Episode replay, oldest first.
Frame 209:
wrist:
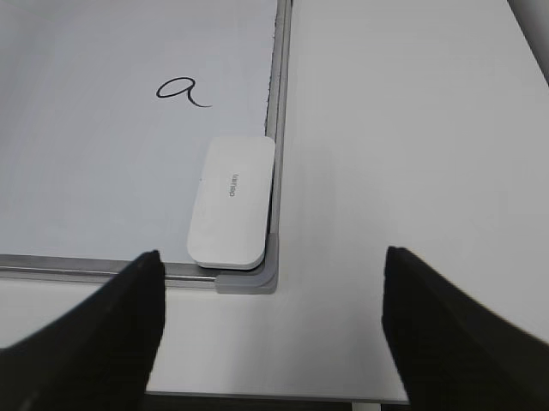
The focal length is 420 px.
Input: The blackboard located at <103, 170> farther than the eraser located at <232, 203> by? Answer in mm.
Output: 60 mm
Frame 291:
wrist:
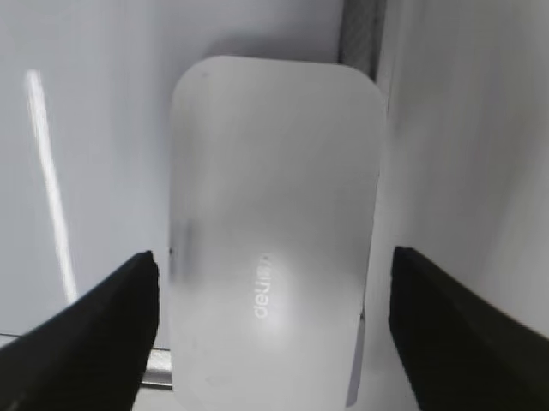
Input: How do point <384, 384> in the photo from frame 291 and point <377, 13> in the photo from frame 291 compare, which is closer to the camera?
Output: point <377, 13> in the photo from frame 291
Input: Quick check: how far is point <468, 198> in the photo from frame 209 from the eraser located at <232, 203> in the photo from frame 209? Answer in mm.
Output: 216 mm
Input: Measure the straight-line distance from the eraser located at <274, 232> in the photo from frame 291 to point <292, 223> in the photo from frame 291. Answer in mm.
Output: 7 mm
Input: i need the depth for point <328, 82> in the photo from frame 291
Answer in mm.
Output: 125 mm
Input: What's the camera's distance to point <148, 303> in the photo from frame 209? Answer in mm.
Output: 106 mm
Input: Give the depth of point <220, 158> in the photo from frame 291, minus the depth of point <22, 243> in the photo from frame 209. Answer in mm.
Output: -230 mm
